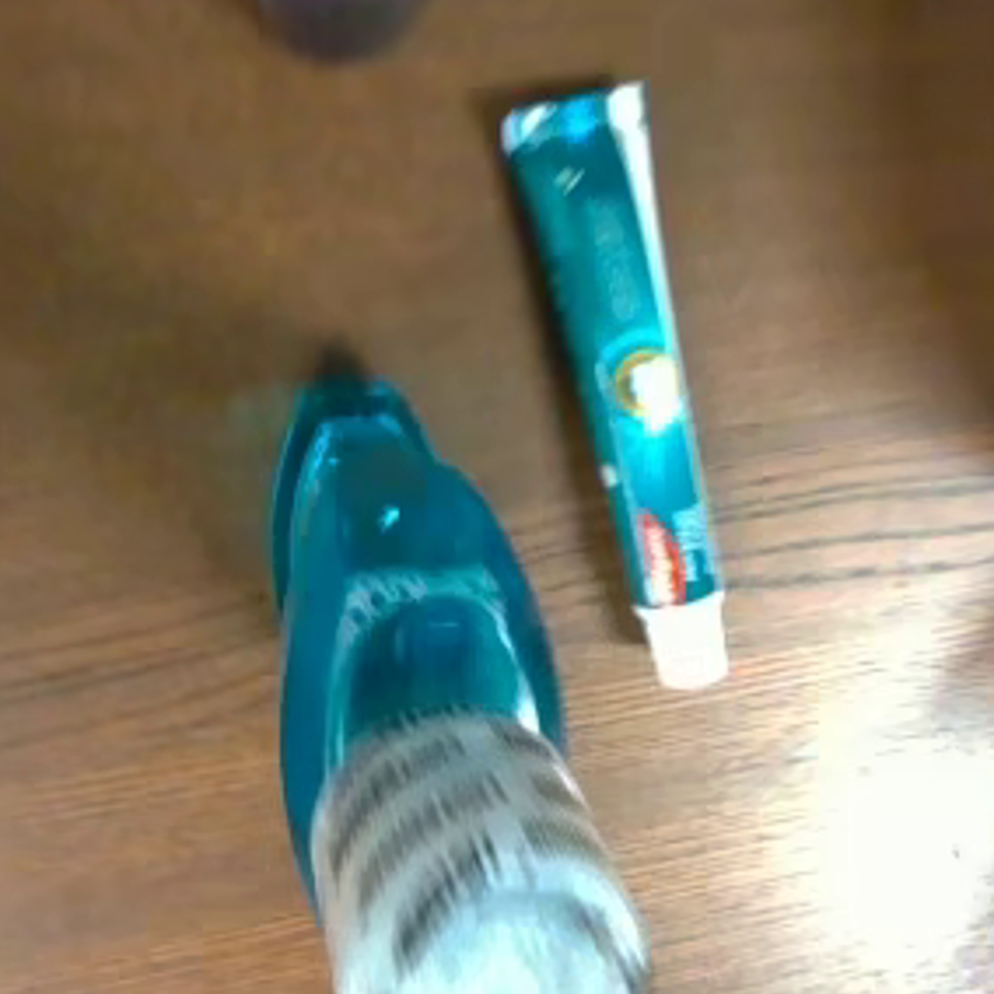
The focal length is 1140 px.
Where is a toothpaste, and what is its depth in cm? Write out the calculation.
Location: (572, 138)
Endpoints: (569, 97), (662, 681)
Span in the image = √((662 - 569)² + (681 - 97)²) = 591 px
Physical span ≈ 14.4 cm
Depth = focal length · physical span / span in the image = 1140 · 14.4 / 591 = 27.8 cm
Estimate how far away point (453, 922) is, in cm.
10.6
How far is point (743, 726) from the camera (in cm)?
30.6
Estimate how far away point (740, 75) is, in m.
0.283
